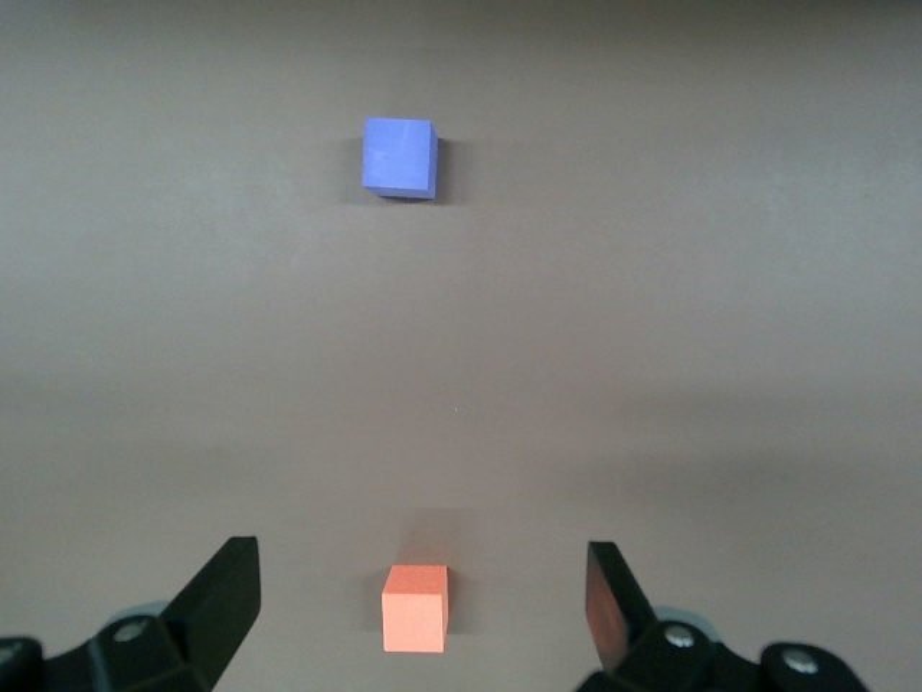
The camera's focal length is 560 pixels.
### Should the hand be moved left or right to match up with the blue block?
left

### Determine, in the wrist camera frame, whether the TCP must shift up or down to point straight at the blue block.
up

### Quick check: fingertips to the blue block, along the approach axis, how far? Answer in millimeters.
355 mm

